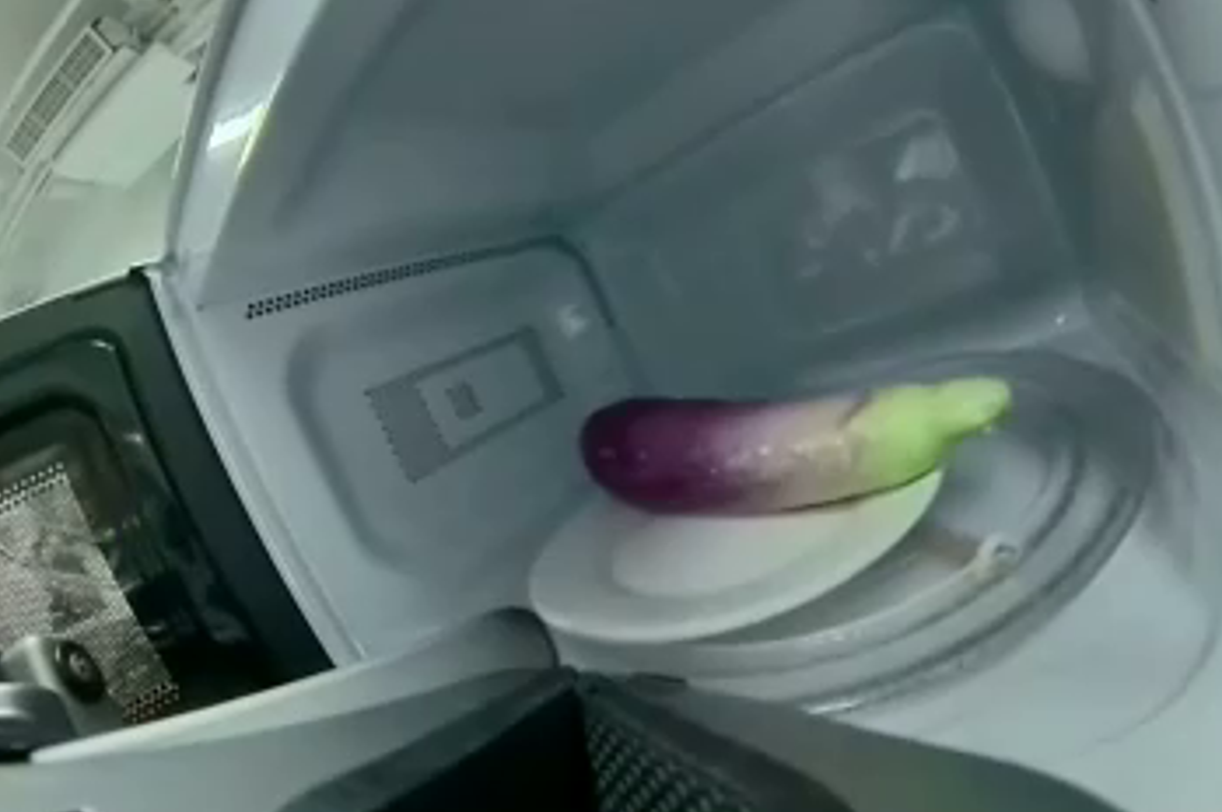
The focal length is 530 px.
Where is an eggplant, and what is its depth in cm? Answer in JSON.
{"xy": [677, 456], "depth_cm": 17.8}
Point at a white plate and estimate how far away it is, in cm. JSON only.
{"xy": [621, 575], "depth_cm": 17.0}
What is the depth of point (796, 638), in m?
0.116
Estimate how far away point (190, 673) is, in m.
0.176
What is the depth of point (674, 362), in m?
0.367
